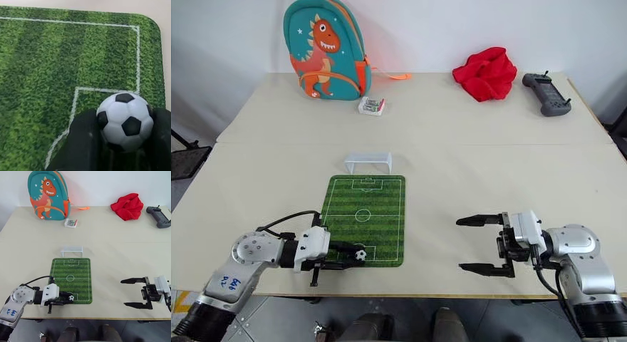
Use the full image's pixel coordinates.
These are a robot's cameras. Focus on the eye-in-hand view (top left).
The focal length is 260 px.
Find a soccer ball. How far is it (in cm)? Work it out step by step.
Pixel: (125, 122)
Opposite edges: (117, 94), (136, 150)
Span in pixels = sqrt((136 - 117)**2 + (150 - 94)**2) = 59 px
Physical span ~ 2.1 cm
Distance = focal length * physical span / span in pixels = 260 * 2.1 / 59 = 9.3 cm
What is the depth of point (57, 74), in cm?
12.7
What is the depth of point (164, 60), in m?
0.134
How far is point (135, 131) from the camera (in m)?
0.085
